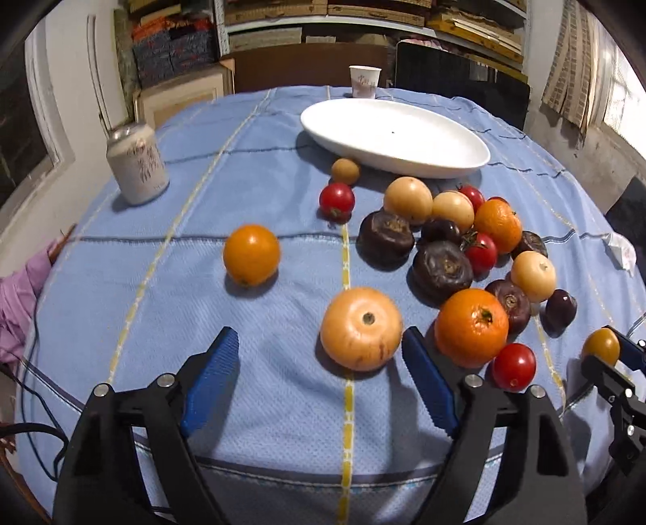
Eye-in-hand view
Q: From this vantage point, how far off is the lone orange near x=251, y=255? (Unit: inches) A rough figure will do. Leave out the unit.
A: 6
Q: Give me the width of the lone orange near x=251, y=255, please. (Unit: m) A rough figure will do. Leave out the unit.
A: 0.04
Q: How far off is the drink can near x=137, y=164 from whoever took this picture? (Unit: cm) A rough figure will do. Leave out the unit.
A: 20
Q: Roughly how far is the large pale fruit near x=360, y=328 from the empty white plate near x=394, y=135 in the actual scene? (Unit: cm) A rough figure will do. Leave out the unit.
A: 30
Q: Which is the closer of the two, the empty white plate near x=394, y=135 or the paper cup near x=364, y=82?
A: empty white plate
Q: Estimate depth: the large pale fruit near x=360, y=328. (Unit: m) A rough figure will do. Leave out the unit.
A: 0.11
